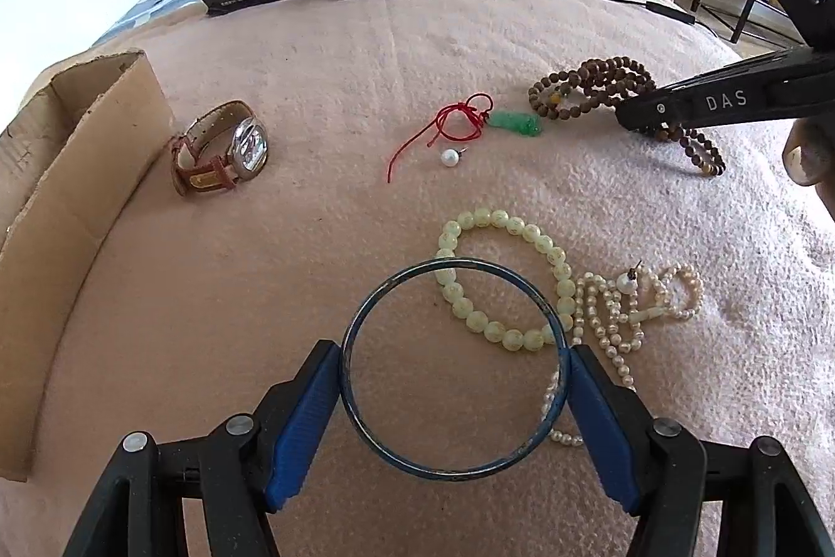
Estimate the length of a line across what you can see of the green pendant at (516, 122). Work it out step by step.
True size ~ 3.0 cm
Edge pixels: (488, 119), (541, 126)
Size in the image = sqrt((541 - 488)**2 + (126 - 119)**2) = 53 px
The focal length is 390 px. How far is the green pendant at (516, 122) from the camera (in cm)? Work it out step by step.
Depth = focal length * true size / size in the image = 390 * 3.0 / 53 = 22.1 cm
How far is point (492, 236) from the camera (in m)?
0.165
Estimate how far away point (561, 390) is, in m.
0.110
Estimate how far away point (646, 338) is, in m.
0.140
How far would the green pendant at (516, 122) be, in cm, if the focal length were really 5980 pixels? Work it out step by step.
Depth = focal length * true size / size in the image = 5980 * 3.0 / 53 = 338.5 cm
